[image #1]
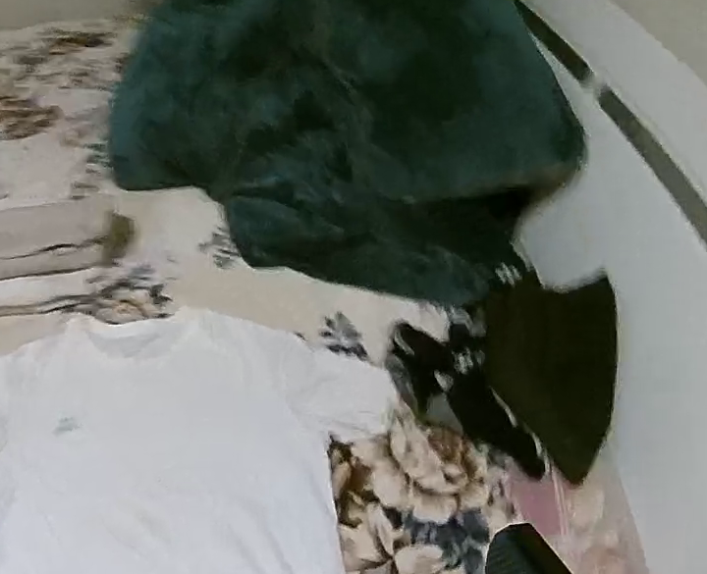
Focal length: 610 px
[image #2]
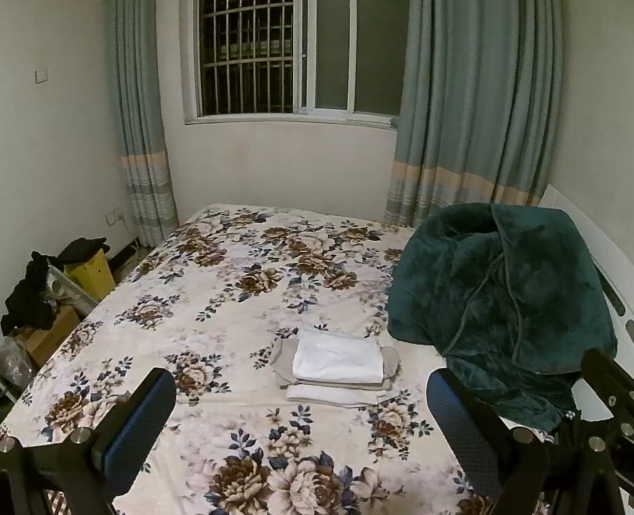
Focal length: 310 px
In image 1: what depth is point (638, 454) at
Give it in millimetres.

approx. 819 millimetres

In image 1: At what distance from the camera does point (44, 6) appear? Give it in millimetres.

approx. 1607 millimetres

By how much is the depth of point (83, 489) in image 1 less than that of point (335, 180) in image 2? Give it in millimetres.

1116 millimetres

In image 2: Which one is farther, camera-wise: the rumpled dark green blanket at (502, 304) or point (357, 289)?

point (357, 289)

